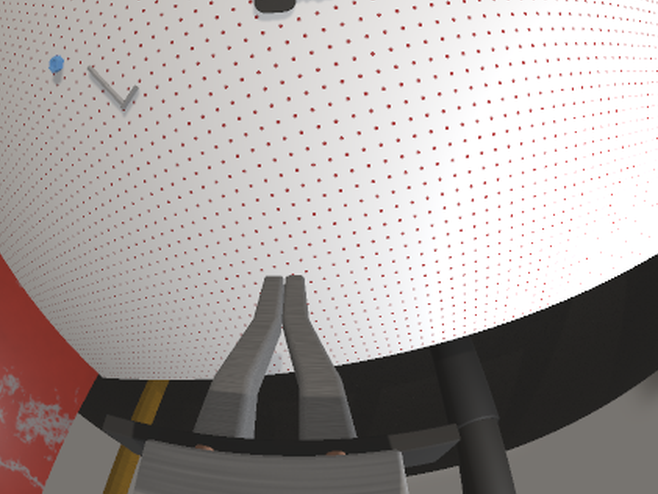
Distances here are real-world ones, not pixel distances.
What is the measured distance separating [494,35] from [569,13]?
7.8 cm

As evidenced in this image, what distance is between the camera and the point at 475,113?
0.554 ft

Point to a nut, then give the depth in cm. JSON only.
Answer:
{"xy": [57, 64], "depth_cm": 13.1}

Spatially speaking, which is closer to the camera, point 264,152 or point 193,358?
point 264,152

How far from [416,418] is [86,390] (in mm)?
2143

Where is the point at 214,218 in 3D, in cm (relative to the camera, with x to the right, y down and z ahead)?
(-8.7, -2.2, 21.5)

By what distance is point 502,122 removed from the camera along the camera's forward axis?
0.17m

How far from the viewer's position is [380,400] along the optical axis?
5.695ft

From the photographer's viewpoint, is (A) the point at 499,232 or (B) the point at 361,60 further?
(A) the point at 499,232

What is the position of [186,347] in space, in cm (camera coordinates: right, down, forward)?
(-16.4, 11.9, 30.7)

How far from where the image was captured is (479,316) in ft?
0.89

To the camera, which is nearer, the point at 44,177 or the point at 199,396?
the point at 44,177

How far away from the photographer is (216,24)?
13.9 cm

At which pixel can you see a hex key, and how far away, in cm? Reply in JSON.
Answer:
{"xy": [111, 91], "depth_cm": 15.3}

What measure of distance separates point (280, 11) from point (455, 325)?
304 mm

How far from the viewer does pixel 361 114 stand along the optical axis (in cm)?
17.4

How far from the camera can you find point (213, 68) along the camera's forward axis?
15.5 cm

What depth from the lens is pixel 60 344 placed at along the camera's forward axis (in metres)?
0.35

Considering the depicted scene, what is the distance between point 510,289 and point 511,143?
145 mm
